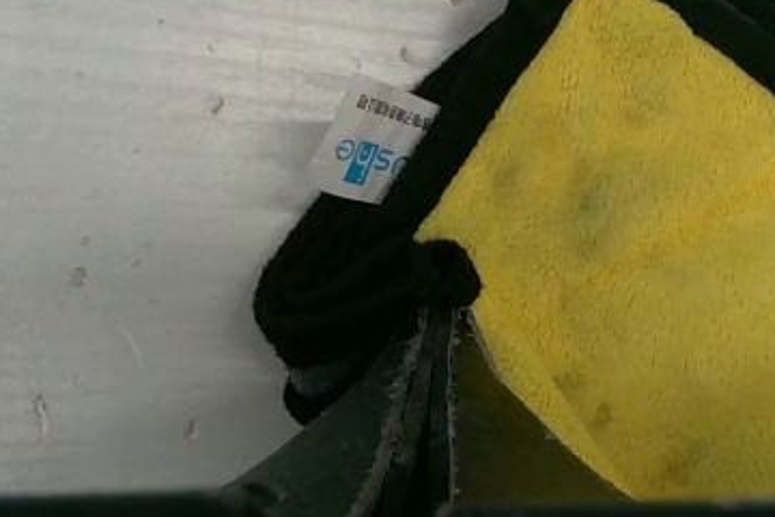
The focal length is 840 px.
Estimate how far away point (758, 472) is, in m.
0.171
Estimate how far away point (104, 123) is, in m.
0.140
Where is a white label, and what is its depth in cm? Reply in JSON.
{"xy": [377, 126], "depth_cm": 14.8}
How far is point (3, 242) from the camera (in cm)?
13.4
